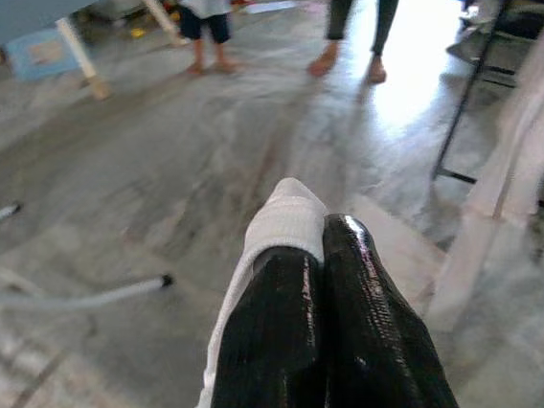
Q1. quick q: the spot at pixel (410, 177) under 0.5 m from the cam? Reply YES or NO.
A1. NO.

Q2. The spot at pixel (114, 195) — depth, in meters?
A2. 1.133 m.

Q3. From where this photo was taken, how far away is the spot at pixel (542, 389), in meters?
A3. 0.804 m.

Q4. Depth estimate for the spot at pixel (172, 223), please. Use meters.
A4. 1.062 m.

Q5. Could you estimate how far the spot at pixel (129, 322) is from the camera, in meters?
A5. 0.885 m.

